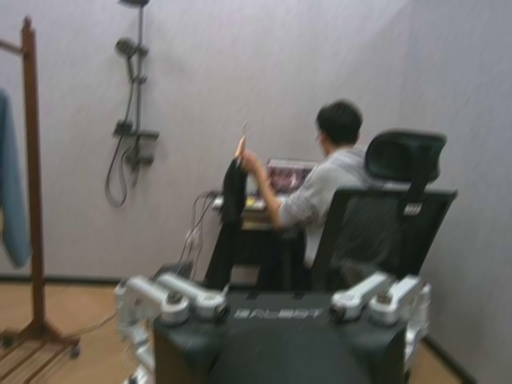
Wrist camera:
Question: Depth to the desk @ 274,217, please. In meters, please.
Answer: ~1.34 meters

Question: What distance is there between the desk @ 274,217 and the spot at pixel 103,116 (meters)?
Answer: ~1.49 meters

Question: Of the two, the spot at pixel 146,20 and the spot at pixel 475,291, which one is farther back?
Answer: the spot at pixel 146,20

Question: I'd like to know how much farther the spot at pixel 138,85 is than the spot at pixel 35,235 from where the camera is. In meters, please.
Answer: ~0.61 meters

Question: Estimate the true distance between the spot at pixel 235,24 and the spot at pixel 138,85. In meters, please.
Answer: ~0.77 meters

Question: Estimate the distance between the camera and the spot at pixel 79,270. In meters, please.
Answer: ~2.24 meters

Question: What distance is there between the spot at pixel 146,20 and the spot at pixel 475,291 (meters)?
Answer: ~2.45 meters

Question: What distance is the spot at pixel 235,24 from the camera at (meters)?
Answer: ~2.09 meters

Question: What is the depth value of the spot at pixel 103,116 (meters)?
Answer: ~2.11 meters

